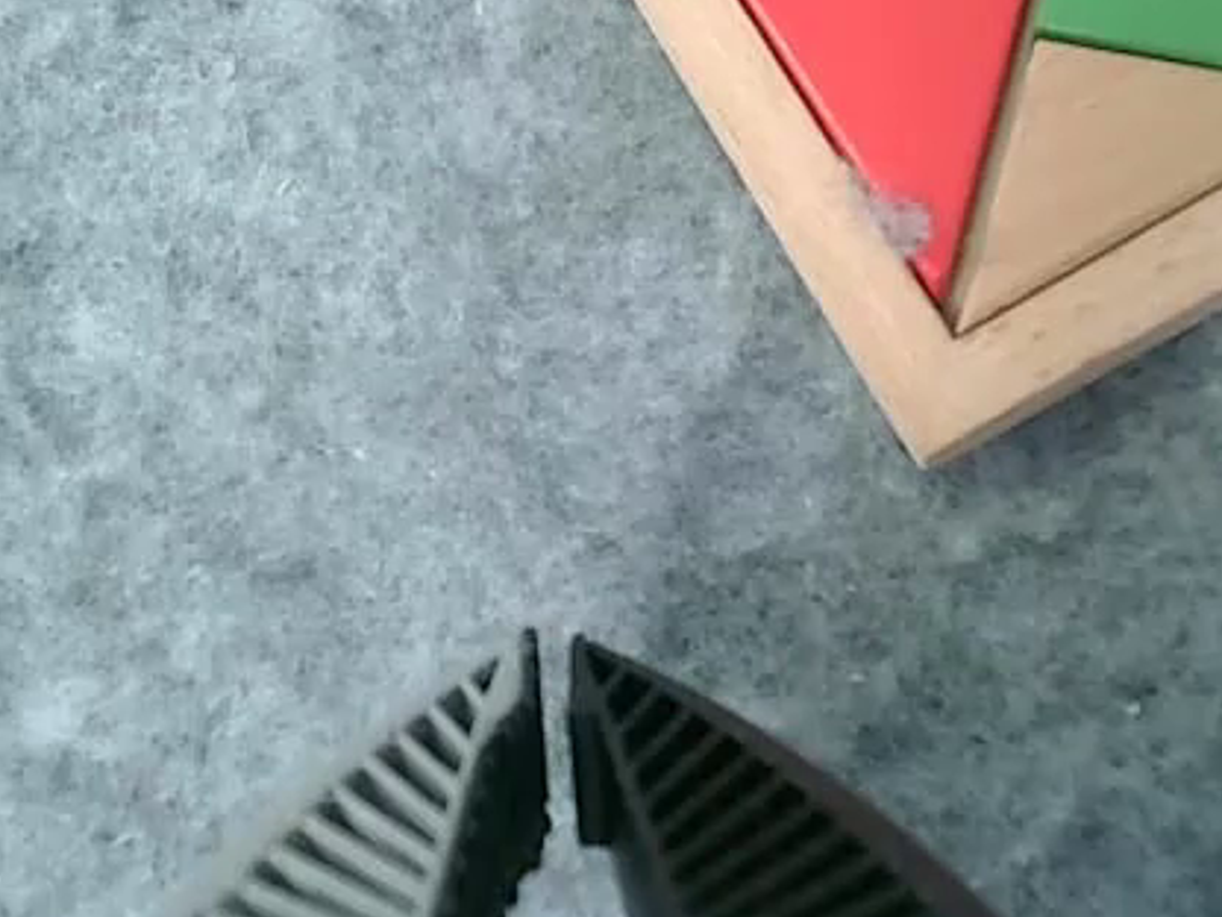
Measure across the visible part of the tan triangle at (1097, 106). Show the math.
Physical size ≈ 2.2 cm
Edge pixels: (1062, 45), (1160, 216)
Size in pixels = √((1160 − 1062)² + (216 − 45)²) = 197 px
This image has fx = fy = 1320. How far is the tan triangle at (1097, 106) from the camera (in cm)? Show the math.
Distance = focal length × physical size ÷ size in pixels = 1320 × 2.2 ÷ 197 = 14.7 cm
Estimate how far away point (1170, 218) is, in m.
0.140
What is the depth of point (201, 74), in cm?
18.3
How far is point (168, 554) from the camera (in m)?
0.168
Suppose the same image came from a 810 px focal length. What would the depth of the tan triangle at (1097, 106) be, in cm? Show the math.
Distance = focal length × physical size ÷ size in pixels = 810 × 2.2 ÷ 197 = 9.0 cm
